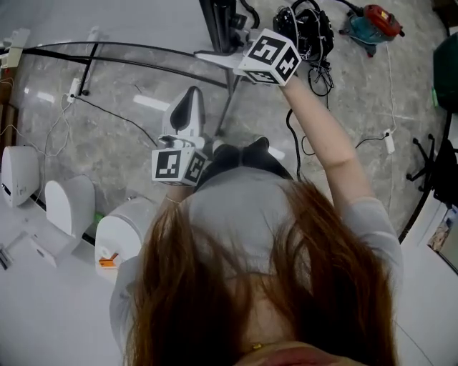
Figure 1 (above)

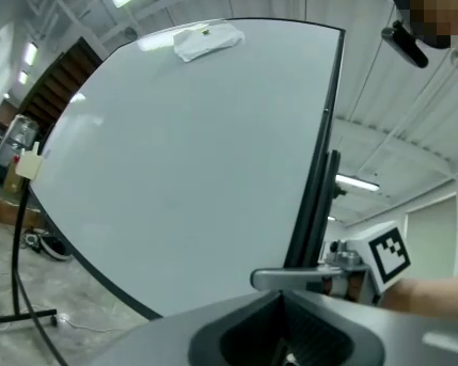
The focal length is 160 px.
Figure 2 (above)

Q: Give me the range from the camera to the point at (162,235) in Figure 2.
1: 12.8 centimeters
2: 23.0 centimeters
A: 2
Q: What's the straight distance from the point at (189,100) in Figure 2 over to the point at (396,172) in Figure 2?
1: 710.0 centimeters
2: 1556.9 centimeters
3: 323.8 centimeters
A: 3
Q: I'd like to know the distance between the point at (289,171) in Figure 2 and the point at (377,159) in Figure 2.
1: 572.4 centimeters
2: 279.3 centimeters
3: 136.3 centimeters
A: 2
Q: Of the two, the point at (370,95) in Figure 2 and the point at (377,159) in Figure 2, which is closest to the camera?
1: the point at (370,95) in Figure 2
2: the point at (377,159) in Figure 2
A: 1
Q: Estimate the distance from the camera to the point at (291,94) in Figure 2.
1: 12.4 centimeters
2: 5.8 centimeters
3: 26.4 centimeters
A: 3
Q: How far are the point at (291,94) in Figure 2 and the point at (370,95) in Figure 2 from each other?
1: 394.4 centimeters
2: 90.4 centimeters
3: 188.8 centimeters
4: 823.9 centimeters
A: 3
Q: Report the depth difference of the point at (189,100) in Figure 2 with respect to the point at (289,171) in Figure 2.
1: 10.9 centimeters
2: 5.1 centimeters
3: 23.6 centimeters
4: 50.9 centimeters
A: 1
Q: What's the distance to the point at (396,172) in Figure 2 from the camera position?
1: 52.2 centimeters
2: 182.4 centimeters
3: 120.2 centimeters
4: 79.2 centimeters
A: 2
